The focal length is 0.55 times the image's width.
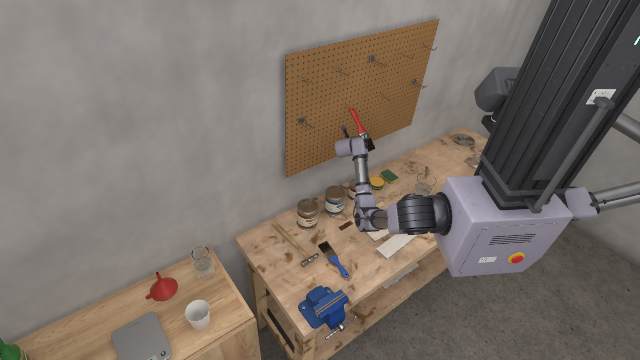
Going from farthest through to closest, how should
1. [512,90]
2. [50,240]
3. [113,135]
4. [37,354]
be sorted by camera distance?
1. [37,354]
2. [50,240]
3. [113,135]
4. [512,90]

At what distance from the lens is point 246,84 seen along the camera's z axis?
1.34 meters

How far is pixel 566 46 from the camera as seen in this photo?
2.228 ft

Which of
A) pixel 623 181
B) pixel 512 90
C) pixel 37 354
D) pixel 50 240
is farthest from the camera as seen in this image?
pixel 623 181

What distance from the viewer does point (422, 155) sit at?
2.40 meters

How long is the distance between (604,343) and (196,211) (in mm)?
2774

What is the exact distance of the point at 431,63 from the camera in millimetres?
1990

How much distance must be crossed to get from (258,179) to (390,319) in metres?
1.45

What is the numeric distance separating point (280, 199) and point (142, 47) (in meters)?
1.00

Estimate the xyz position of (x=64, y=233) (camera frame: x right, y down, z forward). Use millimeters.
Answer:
(-882, 185, 1242)

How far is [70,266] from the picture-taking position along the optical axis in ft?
4.37

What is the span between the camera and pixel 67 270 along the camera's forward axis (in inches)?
52.52

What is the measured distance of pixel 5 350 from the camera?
3.999 ft

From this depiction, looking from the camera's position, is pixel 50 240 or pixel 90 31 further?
pixel 50 240

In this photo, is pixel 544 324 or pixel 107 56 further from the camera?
pixel 544 324

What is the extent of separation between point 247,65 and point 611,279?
3192 millimetres

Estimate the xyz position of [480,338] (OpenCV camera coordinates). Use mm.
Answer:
(1070, 1057, 2398)

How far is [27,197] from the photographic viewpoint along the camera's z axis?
1100 millimetres

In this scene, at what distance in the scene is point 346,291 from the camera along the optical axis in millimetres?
1613

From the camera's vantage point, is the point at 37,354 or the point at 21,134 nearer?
the point at 21,134

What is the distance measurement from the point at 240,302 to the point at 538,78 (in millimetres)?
1344

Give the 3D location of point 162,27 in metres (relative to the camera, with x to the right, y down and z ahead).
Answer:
(-0.463, -0.448, 1.057)

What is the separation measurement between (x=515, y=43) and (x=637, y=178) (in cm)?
142.5
